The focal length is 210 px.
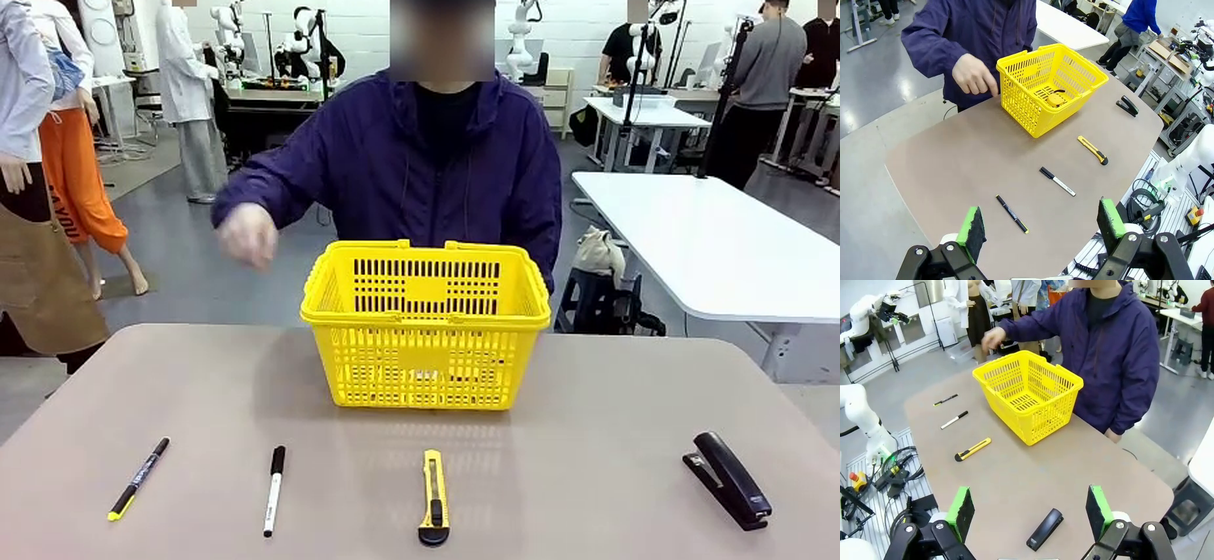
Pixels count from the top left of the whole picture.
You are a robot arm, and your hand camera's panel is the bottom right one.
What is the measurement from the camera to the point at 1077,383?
0.666m

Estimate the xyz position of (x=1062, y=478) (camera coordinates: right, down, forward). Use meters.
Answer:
(0.108, 0.162, 0.622)

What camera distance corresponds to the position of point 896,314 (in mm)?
752

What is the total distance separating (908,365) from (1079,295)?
4038 mm

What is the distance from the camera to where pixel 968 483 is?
63.8 cm

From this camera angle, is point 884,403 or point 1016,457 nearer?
point 1016,457

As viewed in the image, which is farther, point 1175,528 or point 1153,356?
point 1175,528

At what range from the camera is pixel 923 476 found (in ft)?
2.765

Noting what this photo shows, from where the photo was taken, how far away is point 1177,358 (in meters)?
2.883

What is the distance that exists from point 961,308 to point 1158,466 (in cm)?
248.8

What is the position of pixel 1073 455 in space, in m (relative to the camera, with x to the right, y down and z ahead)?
(0.149, 0.101, 0.678)

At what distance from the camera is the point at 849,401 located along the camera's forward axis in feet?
2.234

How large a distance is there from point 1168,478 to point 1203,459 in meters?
1.108

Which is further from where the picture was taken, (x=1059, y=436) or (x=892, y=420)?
(x=892, y=420)

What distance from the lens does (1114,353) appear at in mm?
627

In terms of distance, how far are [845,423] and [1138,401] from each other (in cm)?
391.8

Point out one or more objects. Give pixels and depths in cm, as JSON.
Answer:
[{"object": "stapler", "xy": [1044, 529], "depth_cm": 47.3}]

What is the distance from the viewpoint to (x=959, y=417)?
872mm
